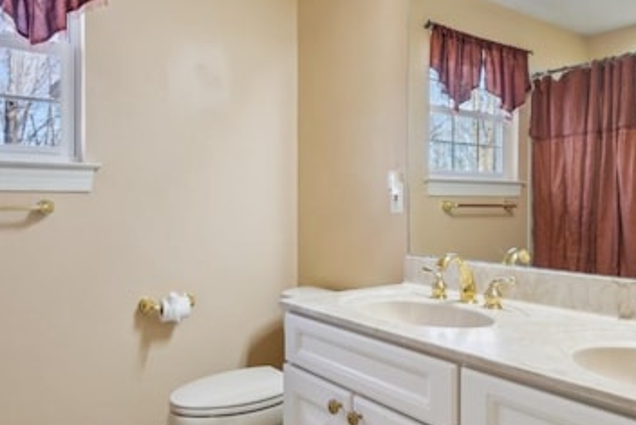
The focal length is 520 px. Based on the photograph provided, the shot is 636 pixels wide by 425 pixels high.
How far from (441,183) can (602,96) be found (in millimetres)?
640

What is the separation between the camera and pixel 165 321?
2.26m

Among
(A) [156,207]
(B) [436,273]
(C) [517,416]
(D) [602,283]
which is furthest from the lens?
(A) [156,207]

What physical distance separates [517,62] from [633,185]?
0.54 m

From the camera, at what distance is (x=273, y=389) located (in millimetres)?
1976

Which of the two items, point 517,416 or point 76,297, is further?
point 76,297

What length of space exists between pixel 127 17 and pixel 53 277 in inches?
42.7

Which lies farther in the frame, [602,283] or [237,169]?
[237,169]

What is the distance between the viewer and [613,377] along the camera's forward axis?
3.64 ft

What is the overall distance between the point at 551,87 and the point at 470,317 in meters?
0.75

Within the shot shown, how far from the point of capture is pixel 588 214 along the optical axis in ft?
4.89

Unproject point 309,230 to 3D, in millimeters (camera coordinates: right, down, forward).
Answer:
(-34, 87, 2587)

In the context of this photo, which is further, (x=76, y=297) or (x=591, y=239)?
(x=76, y=297)

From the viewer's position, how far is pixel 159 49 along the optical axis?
2248mm

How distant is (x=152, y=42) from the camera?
2229mm

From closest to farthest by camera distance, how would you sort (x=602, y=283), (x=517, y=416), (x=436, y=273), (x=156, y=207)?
(x=517, y=416) → (x=602, y=283) → (x=436, y=273) → (x=156, y=207)

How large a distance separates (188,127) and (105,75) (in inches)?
15.4

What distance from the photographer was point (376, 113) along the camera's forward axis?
7.10 feet

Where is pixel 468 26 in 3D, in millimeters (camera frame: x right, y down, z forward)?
(543, -667, 1818)

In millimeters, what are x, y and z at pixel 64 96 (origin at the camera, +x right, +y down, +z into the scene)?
(-1001, -461, 2106)

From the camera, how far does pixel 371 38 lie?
217 centimetres

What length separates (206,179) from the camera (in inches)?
94.1

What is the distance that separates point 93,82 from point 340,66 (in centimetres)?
104
